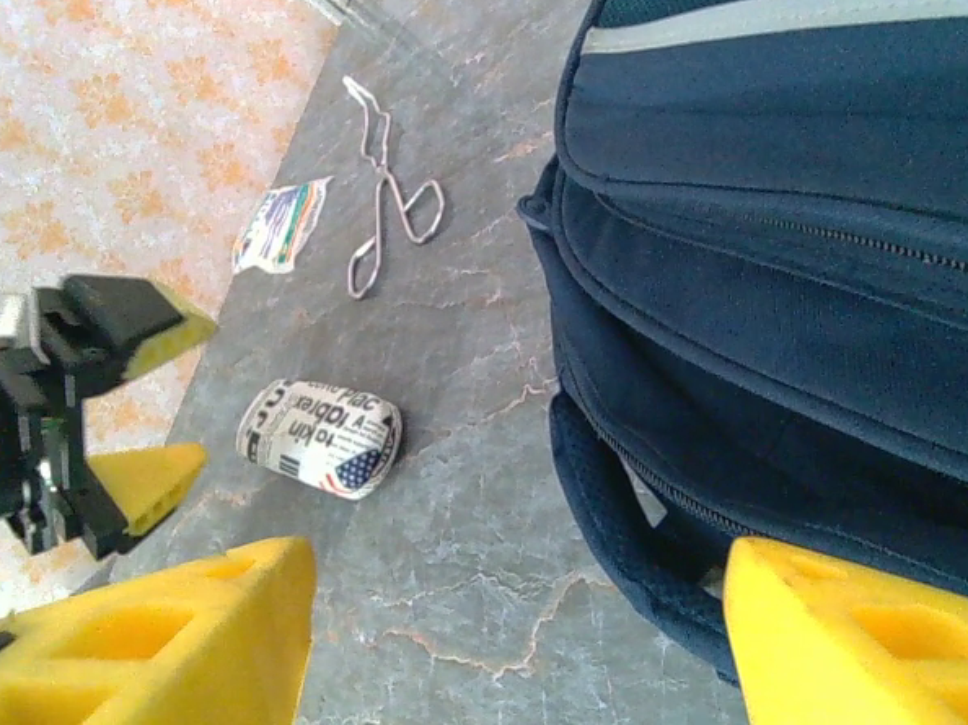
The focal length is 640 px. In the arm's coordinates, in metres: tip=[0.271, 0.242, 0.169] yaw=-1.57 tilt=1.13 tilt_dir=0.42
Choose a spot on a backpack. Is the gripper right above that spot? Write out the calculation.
Backpack: pixel (779, 212)
Where the gripper would land: (854, 629)
Error right in the picture ~ 0.034 m (measured in the arm's xy plane; from this camera angle, the point appears left of the landing spot)
Error up in the picture ~ 0.082 m
Picture right, in the arm's axes = (cos(yaw), sin(yaw)) = (cos(-1.57), sin(-1.57)) = (0.001, -1.000)
Picture up, in the arm's axes = (-sin(yaw), cos(yaw)) = (1.000, 0.001)
Move = error right * picture right + error up * picture up = 0.034 * (0.001, -1.000) + 0.082 * (1.000, 0.001) = (0.082, -0.034) m
New position = tip + move = (0.271, 0.242) + (0.082, -0.034) = (0.353, 0.208) m
Length of the move = sqrt(0.082**2 + (-0.034)**2) = 0.089 m
Lined up (within 0.02 m)? 0.089 >= 0.02, so no
